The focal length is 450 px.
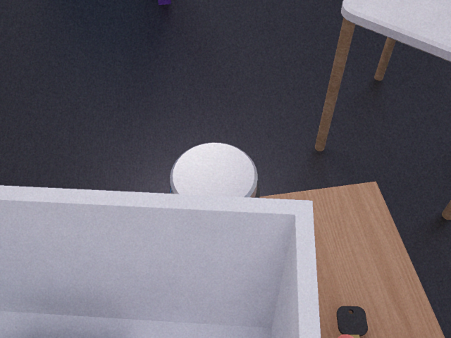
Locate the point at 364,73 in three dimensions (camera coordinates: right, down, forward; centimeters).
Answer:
(46.4, -31.9, 151.1)

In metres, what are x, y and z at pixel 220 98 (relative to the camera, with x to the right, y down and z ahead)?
(-0.015, -0.226, 1.447)

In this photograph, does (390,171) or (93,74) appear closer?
(390,171)

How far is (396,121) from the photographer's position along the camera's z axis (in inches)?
54.17

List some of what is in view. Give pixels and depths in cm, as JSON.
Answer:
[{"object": "key", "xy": [351, 321], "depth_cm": 35.6}]

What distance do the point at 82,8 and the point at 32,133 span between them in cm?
65.3

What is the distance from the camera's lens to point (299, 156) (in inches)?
51.02

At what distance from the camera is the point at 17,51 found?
5.268 feet

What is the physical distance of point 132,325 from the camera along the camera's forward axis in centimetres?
35.6

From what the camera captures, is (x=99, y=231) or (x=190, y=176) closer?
(x=99, y=231)

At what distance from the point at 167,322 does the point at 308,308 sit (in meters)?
0.194

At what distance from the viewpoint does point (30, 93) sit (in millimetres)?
1471

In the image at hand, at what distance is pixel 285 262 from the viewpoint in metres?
0.261

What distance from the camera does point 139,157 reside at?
130.1cm

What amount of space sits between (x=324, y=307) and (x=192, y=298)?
0.116m

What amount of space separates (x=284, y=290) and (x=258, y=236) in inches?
1.69

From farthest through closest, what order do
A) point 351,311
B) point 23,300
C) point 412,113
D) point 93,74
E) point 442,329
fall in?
1. point 93,74
2. point 412,113
3. point 442,329
4. point 351,311
5. point 23,300

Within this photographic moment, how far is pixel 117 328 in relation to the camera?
13.99 inches
